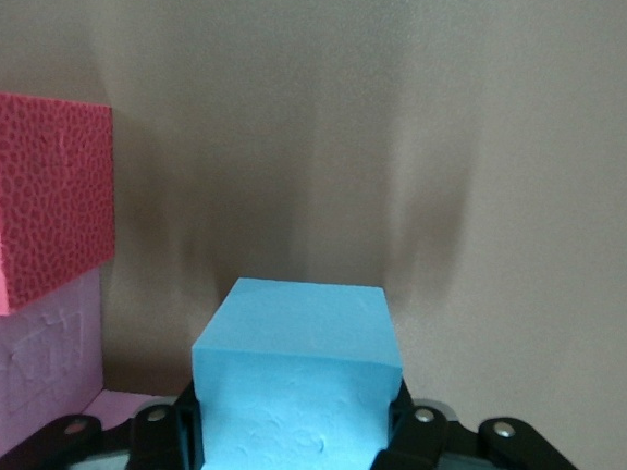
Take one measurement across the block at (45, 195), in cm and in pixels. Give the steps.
Actual size ~ 5.9 cm
Opposite edges: (45, 99), (45, 294)
Size in pixels = 294 - 99 = 195 px
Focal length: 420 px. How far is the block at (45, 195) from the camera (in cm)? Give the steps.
Distance = focal length * actual size / size in pixels = 420 * 5.9 / 195 = 12.7 cm
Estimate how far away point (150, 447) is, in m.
0.095
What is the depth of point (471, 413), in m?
0.183
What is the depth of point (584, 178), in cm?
15.9
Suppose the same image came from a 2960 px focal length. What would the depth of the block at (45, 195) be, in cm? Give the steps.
Distance = focal length * actual size / size in pixels = 2960 * 5.9 / 195 = 89.6 cm
